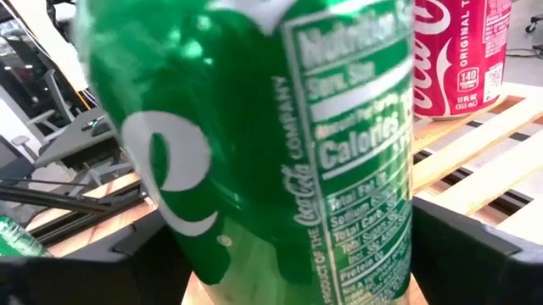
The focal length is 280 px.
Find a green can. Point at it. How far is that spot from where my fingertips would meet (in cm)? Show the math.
Where the fingertips would meet: pixel (303, 199), depth ≈ 10.9 cm
Green can: pixel (280, 144), depth ≈ 5.0 cm
Ahead = object depth - fingertip depth = 5.0 - 10.9 = -5.9 cm
Right of the fingertips ≈ -1.0 cm
Down from the fingertips ≈ -2.0 cm
Total distance = √(ahead² + right² + down²) = √((-5.9)² + (-1.0)² + (-2.0)²) = 6.3 cm
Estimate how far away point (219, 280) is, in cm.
7.1
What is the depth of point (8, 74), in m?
2.562
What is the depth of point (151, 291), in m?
0.067
